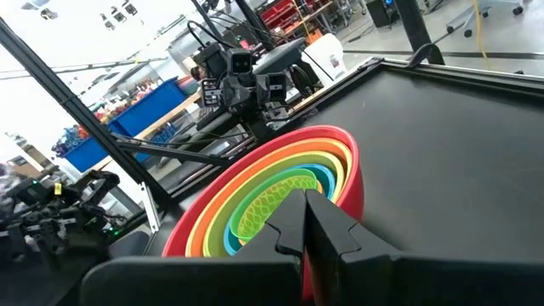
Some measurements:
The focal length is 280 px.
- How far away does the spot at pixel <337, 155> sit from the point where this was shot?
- 13.5 inches
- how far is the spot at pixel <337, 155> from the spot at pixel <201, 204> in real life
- 8.0 inches
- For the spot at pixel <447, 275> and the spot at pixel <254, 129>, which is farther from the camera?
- the spot at pixel <254, 129>
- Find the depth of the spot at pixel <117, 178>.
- 32.8 inches
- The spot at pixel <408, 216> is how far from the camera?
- 11.9 inches
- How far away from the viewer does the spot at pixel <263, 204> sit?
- 15.2 inches
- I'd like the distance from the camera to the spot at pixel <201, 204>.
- 15.7 inches
